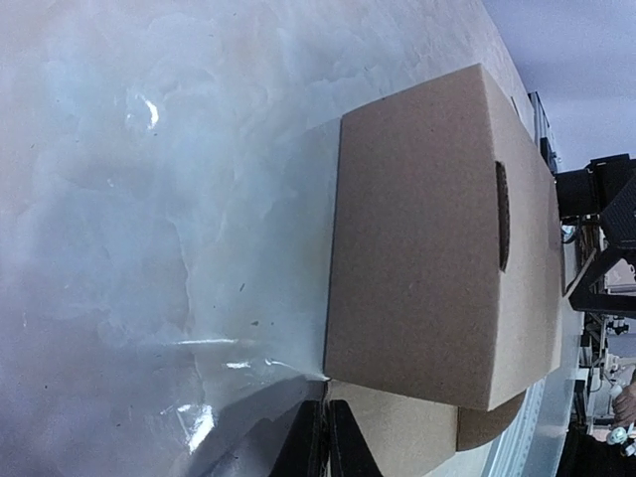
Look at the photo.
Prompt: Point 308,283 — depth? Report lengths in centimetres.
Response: About 11.8 cm from the camera.

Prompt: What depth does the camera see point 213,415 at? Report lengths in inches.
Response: Looks like 3.5 in.

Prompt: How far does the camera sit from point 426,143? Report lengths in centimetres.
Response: It's about 10.7 cm away.

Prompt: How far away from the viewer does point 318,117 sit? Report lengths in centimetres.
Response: It's about 12.8 cm away.

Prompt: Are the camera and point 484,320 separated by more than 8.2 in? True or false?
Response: False

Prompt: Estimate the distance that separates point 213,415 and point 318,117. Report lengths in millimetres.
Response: I get 109 mm.

